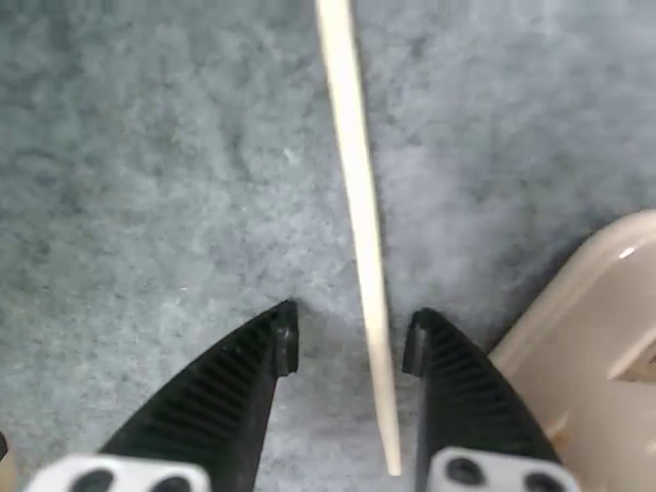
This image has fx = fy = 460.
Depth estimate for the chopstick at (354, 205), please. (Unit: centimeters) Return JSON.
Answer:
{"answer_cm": 11.8}
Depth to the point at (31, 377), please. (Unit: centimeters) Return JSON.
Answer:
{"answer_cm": 16.1}
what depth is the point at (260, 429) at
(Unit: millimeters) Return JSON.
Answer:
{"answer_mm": 104}
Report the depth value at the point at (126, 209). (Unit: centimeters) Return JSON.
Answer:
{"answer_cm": 12.8}
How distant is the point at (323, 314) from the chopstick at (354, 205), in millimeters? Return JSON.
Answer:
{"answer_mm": 38}
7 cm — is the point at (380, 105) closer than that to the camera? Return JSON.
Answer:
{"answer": false}
